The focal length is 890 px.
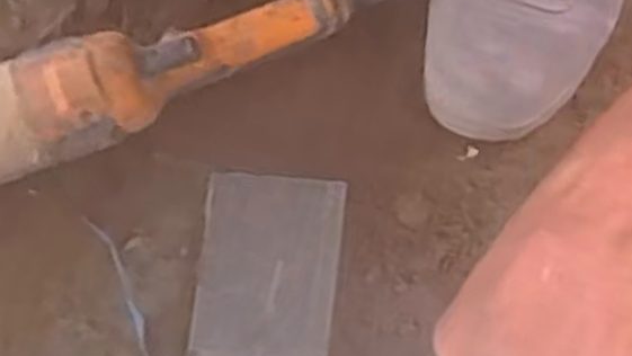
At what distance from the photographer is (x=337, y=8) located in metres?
0.548

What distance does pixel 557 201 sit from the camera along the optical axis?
30.0cm

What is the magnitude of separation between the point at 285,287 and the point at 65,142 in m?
0.154

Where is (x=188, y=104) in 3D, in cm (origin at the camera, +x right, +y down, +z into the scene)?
(-8.0, -4.8, 58.7)

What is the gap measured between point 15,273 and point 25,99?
0.113m

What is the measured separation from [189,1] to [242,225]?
0.156 meters

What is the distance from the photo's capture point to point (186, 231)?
58.0 cm

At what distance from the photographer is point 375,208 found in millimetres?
566

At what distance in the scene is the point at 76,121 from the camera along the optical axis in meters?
0.531

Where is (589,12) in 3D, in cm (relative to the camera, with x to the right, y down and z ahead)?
(17.0, -10.3, 53.1)

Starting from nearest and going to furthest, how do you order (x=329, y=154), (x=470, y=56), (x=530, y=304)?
(x=530, y=304)
(x=470, y=56)
(x=329, y=154)

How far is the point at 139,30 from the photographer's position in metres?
0.593

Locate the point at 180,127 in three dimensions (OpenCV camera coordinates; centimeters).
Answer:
(-8.5, -3.3, 58.6)

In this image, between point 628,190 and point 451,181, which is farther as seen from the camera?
point 451,181

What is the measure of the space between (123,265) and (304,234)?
114 millimetres

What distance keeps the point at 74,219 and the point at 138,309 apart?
0.071m

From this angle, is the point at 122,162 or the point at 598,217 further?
the point at 122,162

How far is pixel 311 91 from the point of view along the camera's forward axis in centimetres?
58.3

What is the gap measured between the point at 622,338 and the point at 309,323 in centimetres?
28.0

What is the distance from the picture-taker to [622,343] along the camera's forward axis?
0.289 metres

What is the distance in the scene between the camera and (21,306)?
0.570 metres

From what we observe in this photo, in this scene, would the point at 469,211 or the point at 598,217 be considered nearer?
the point at 598,217

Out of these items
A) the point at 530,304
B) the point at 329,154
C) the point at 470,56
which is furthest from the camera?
the point at 329,154
